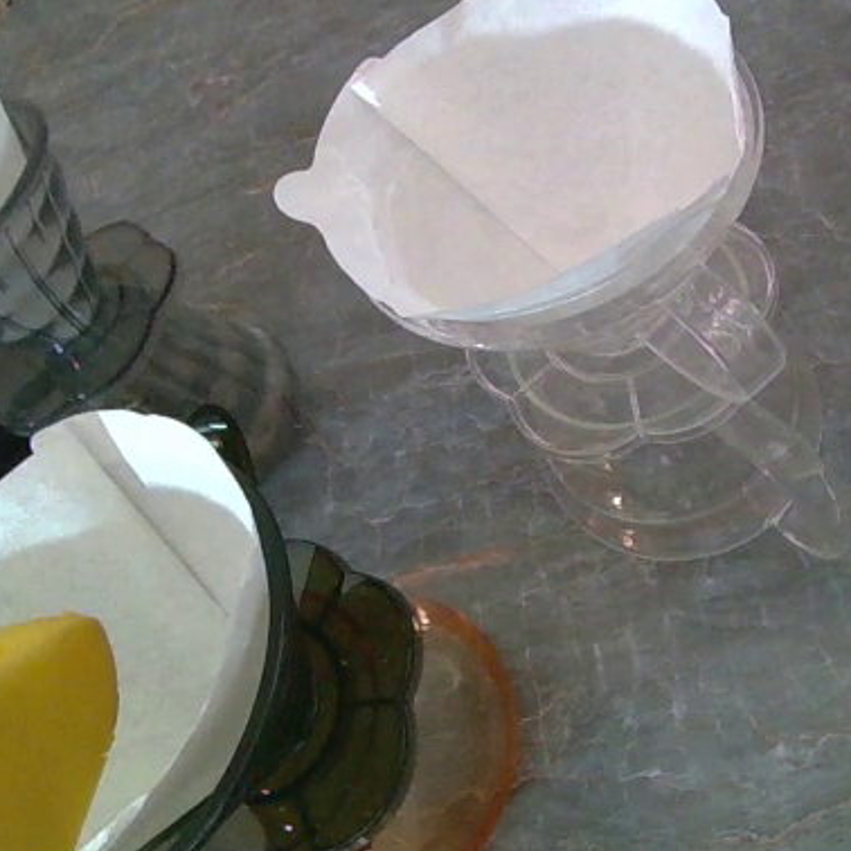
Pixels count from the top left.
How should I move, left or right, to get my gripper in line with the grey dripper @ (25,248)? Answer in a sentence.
To reach the grey dripper @ (25,248), the hand has to go left.
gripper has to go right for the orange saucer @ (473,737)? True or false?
false
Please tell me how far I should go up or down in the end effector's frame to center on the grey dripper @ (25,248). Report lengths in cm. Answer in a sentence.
For the arm to point straight at the grey dripper @ (25,248), its up/down shift in the gripper frame is 3 cm down.
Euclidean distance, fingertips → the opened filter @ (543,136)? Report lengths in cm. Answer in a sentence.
The separation between the fingertips and the opened filter @ (543,136) measures 17 cm.
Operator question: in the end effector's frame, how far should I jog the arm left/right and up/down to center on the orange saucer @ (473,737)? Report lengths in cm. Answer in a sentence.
In gripper coordinates, pointing the fingers straight at the orange saucer @ (473,737) calls for a shift of 2 cm left and 19 cm down.
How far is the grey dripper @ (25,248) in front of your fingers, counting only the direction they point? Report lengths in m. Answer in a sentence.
The forward offset of the grey dripper @ (25,248) from the gripper's fingertips along the approach axis is 0.20 m.
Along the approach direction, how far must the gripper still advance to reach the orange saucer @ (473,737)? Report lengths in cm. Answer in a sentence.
The approach depth from the fingertips to the orange saucer @ (473,737) is about 15 cm.
